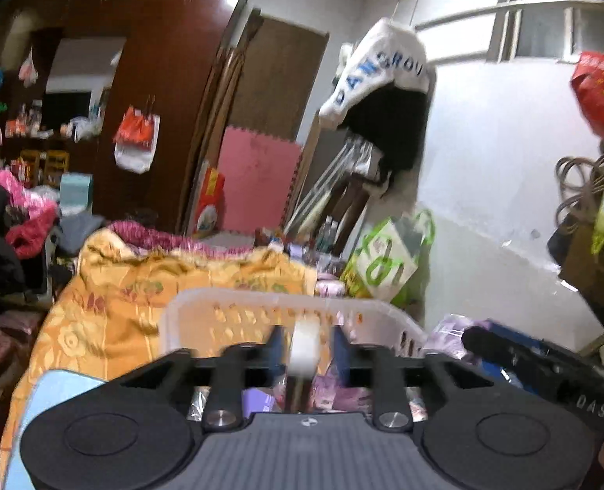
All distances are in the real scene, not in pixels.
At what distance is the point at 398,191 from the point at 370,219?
0.24m

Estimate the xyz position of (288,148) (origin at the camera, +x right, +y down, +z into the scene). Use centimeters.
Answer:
(-13.3, -92.1, 267.8)

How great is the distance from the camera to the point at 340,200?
180.4 centimetres

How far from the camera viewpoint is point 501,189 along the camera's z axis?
772 mm

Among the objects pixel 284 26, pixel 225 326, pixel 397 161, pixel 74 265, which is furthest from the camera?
pixel 284 26

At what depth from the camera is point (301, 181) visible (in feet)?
9.28

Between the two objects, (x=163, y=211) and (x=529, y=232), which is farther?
(x=163, y=211)

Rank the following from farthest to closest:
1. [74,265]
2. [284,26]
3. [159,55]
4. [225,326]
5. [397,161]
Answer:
[284,26], [159,55], [397,161], [74,265], [225,326]

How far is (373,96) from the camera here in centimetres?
108.7

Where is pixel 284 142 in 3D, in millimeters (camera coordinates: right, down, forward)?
(-166, -973, 2651)

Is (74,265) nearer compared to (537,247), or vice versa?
(537,247)

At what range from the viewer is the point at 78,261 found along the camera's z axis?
0.86 m

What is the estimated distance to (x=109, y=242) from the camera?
0.96 meters

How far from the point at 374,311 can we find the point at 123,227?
1.08 meters

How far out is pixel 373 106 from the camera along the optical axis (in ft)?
3.60

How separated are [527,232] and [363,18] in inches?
104.75

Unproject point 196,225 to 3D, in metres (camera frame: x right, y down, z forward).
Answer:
(-0.913, -0.176, 2.424)

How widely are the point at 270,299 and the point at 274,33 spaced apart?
289.0 centimetres

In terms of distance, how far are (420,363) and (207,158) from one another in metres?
2.60

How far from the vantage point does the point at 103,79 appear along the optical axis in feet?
6.33

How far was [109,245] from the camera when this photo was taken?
3.085 feet

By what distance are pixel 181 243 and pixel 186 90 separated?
143.1 centimetres

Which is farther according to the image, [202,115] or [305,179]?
[305,179]
